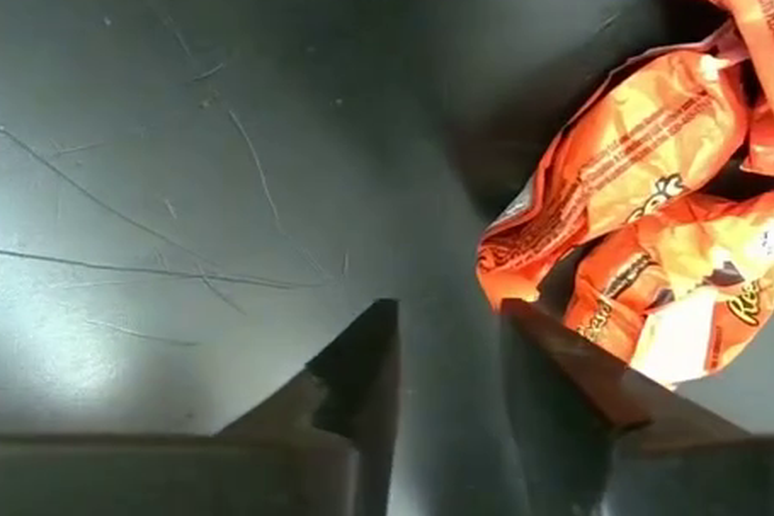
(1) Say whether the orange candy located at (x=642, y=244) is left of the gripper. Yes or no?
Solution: no
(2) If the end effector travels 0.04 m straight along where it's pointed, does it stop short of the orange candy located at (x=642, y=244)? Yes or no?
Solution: no
